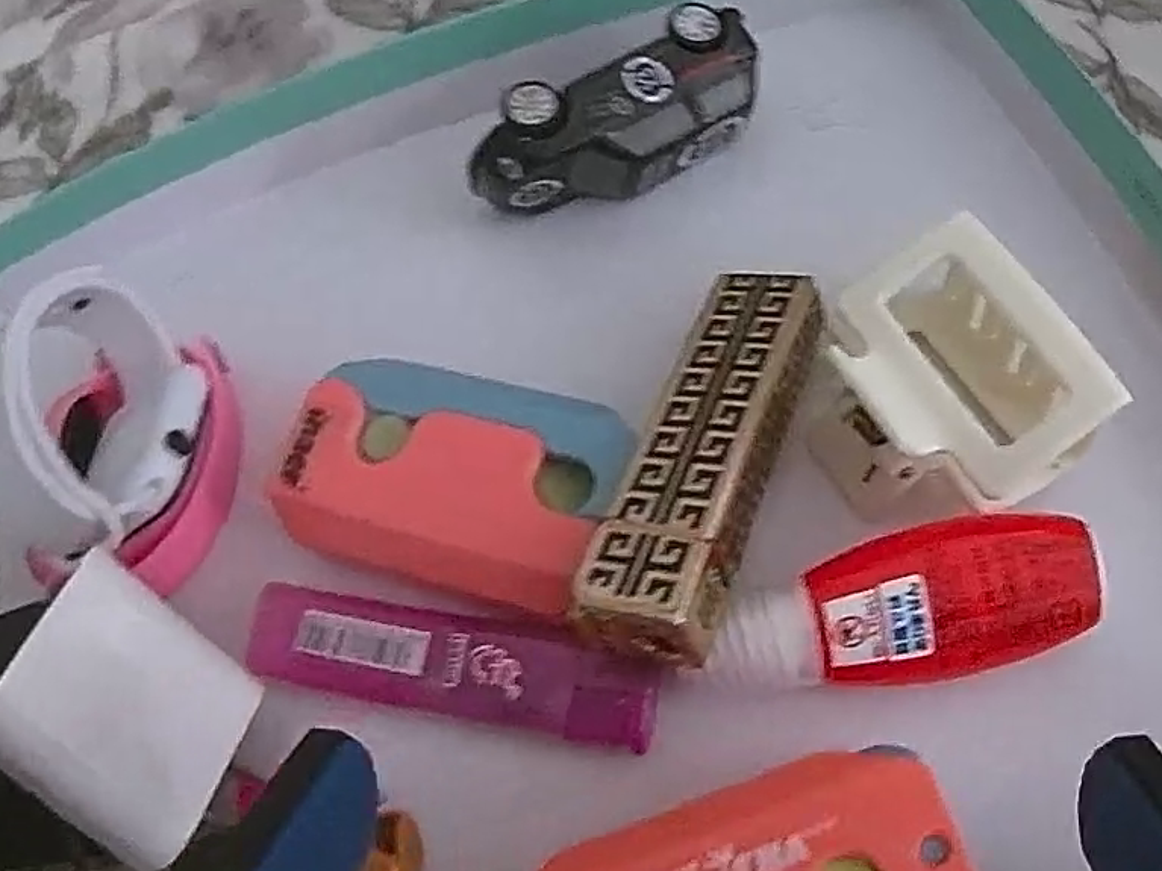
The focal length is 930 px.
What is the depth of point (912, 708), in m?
0.17
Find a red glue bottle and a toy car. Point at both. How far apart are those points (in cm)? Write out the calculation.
Red glue bottle: pixel (968, 594), depth ~ 15.3 cm
Toy car: pixel (606, 135), depth ~ 19.2 cm
Gap in the image plane ~ 11.5 cm
Depth gap = 19.2 - 15.3 = 3.9 cm
Total distance = sqrt(gap in the image plane**2 + depth gap**2) = sqrt(11.5**2 + 3.9**2) = 12.1 cm
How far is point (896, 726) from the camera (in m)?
0.17
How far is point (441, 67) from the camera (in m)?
0.21
